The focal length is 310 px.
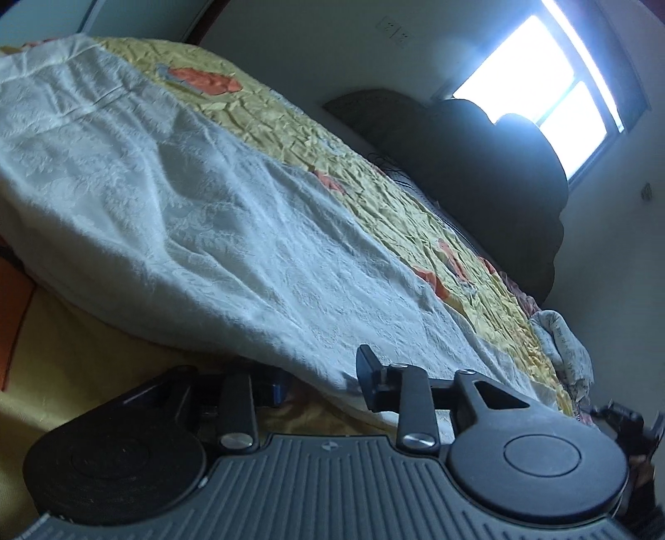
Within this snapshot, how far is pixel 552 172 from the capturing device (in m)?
1.370

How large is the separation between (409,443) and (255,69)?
149.5 cm

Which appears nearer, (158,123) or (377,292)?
(158,123)

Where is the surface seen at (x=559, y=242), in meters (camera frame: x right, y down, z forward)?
(1.549, -0.249, 1.660)

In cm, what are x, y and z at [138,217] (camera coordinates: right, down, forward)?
(-8.2, -2.7, 11.4)

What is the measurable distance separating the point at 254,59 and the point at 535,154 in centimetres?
150.0

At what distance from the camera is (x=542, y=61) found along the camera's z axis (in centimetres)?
106.5

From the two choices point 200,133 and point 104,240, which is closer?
point 104,240

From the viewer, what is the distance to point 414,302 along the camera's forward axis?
291 millimetres

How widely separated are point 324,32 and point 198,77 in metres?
1.073

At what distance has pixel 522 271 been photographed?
177.5 centimetres

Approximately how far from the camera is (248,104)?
0.402 metres

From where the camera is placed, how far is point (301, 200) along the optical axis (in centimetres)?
25.8

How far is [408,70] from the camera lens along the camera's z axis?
1.154m

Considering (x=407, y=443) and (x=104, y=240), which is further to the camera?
(x=104, y=240)

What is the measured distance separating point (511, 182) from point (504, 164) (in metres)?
0.122

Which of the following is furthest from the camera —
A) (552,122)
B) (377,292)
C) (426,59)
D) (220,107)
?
(552,122)

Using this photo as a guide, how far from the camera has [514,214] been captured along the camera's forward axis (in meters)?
1.535

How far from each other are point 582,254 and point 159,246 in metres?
2.558

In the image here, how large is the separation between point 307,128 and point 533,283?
197.7cm

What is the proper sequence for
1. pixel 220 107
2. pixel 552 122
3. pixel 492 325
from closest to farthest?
pixel 220 107
pixel 492 325
pixel 552 122

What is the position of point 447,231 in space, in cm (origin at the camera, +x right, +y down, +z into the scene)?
(32.7, -13.1, 80.9)

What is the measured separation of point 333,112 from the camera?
1.254 m
